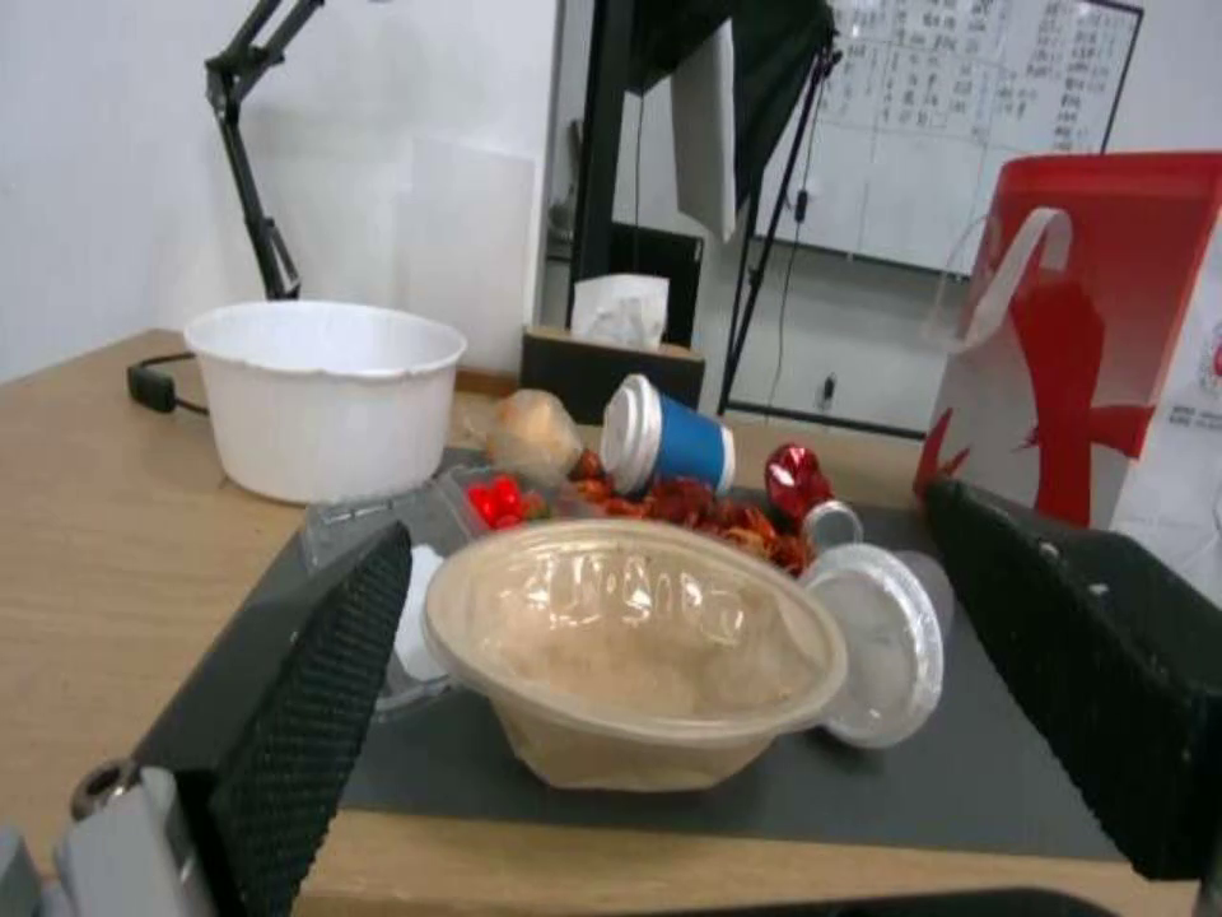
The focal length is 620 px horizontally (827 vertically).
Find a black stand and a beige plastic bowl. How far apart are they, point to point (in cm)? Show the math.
Black stand: pixel (243, 61), depth ≈ 60.0 cm
Beige plastic bowl: pixel (642, 657), depth ≈ 33.6 cm
Gap in the image plane ≈ 54.2 cm
Depth gap = 60.0 - 33.6 = 26.4 cm
Distance = √(gap in the image plane² + depth gap²) = √(54.2² + 26.4²) = 60.3 cm
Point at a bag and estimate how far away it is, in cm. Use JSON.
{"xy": [1080, 396], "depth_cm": 45.9}
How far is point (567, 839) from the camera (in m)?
0.263
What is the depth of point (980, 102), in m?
2.392
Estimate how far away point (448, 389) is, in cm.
51.4
